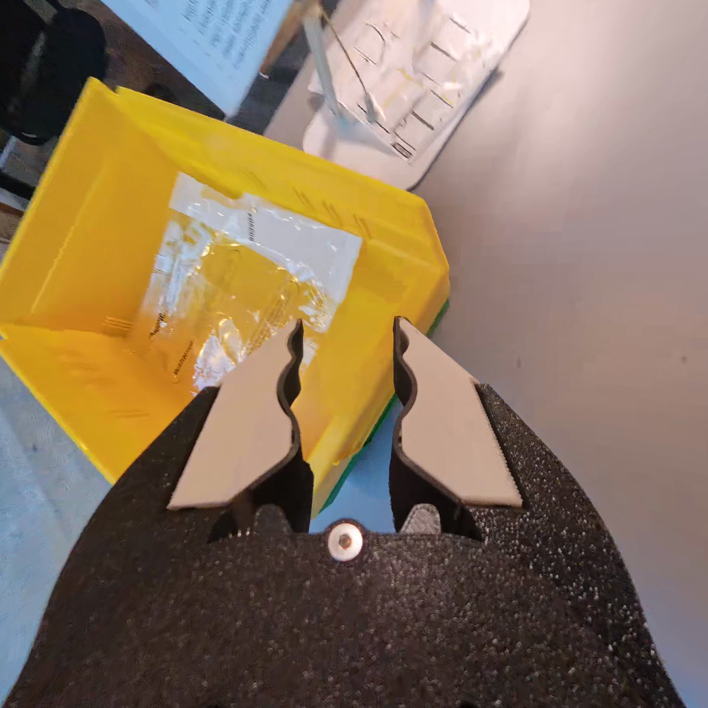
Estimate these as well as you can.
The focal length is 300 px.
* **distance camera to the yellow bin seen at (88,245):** 26.3 cm
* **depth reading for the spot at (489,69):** 28.6 cm
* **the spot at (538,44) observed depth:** 27.9 cm
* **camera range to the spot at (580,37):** 26.6 cm
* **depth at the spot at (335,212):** 18.5 cm
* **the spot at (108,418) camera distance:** 20.8 cm
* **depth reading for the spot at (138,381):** 26.5 cm
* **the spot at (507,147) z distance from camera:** 27.7 cm
